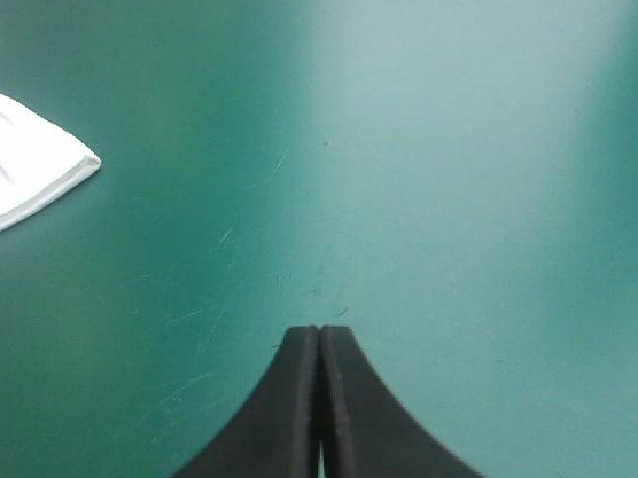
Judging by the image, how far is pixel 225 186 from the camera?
0.424 metres

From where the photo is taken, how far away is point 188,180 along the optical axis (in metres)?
0.431

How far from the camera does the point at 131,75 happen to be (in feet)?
1.772

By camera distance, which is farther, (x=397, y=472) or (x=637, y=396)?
(x=637, y=396)

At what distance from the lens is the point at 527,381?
0.304 meters

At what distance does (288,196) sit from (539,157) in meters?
0.184

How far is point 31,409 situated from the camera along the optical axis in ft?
1.033

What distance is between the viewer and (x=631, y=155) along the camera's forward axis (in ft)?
1.343

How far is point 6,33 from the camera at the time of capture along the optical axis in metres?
0.618

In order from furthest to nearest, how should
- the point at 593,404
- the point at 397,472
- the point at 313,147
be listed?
the point at 313,147 → the point at 593,404 → the point at 397,472

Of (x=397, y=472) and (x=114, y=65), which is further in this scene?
(x=114, y=65)

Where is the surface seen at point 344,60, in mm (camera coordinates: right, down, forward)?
(24, -167, 524)

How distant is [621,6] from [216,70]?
391 millimetres

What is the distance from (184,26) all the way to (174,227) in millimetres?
297

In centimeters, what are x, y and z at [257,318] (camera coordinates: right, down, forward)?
(-3.7, 4.8, 34.3)

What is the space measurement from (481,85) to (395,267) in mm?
211

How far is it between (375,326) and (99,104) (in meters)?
0.340

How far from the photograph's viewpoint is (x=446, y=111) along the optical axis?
46.0 centimetres

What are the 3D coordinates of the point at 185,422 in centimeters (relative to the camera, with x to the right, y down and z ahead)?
(-7.1, 9.7, 30.3)

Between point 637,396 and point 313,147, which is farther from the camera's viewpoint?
point 313,147

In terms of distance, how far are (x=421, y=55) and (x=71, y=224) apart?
33.4 centimetres

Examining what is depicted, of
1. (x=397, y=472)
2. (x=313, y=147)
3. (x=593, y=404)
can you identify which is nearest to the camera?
(x=397, y=472)

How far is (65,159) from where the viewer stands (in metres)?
0.447
